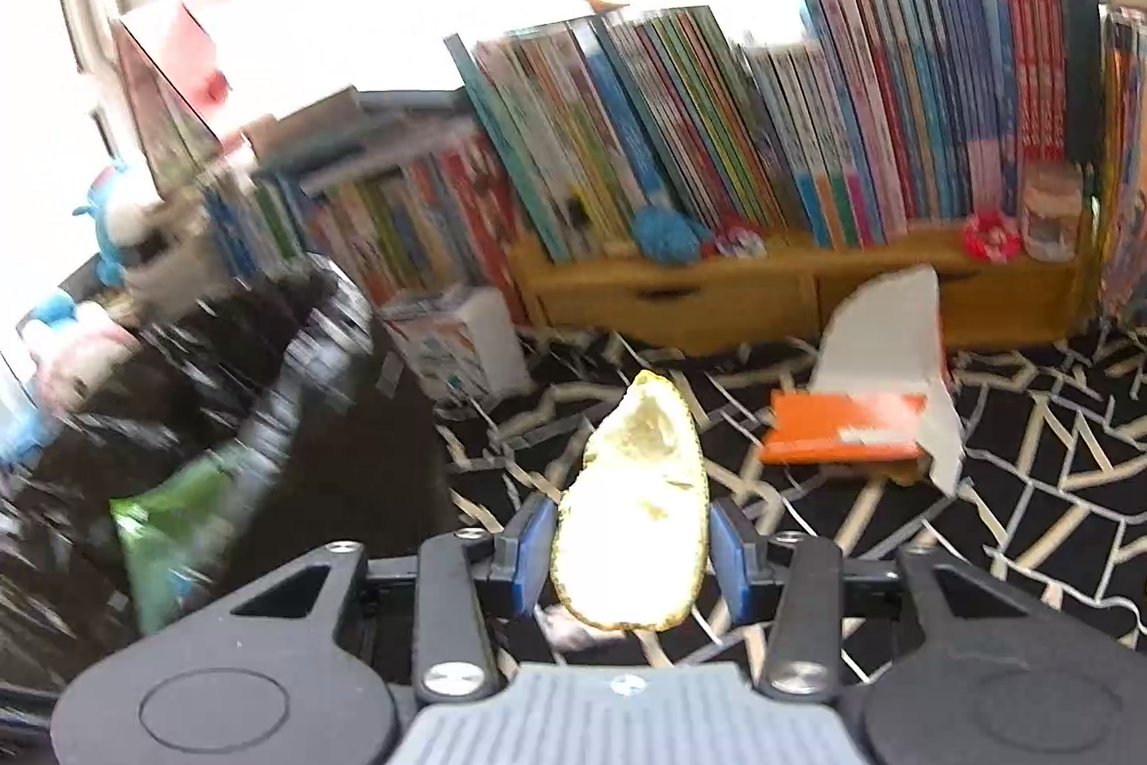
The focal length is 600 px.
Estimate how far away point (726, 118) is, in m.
0.456
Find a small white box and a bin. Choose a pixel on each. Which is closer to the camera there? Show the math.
Small white box: pixel (458, 345), depth ≈ 50.8 cm
Bin: pixel (239, 368), depth ≈ 30.6 cm
Comparison: 30.6 < 50.8
Closer: bin
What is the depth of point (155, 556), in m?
0.256
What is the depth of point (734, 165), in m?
0.480
